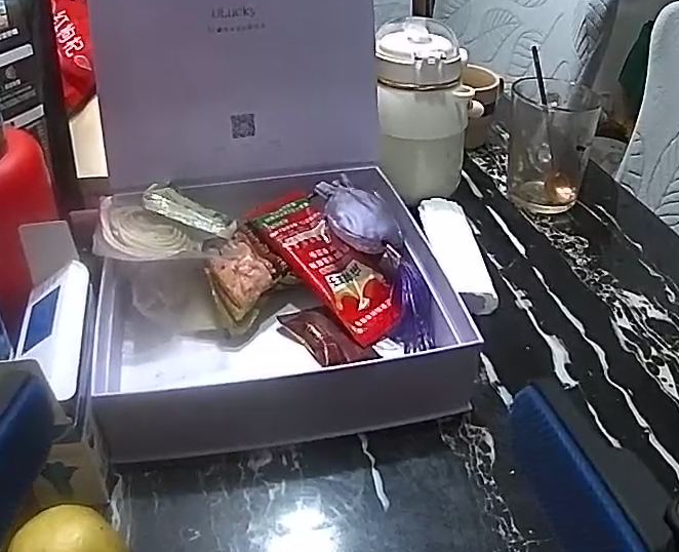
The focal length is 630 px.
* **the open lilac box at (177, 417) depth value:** 33 cm
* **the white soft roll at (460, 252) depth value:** 49 cm
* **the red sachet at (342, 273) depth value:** 45 cm
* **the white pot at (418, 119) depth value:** 52 cm
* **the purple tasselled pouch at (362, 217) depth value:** 44 cm
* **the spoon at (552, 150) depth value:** 53 cm
